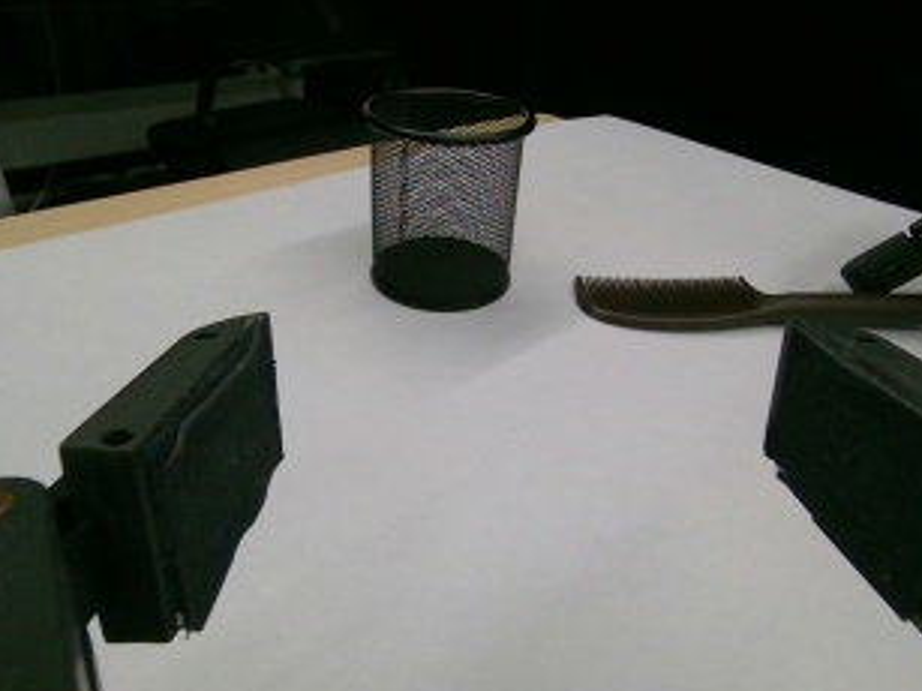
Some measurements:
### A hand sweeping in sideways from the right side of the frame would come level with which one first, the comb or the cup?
The comb

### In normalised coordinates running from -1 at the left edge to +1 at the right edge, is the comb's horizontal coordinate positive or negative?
Positive

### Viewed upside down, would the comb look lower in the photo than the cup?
No

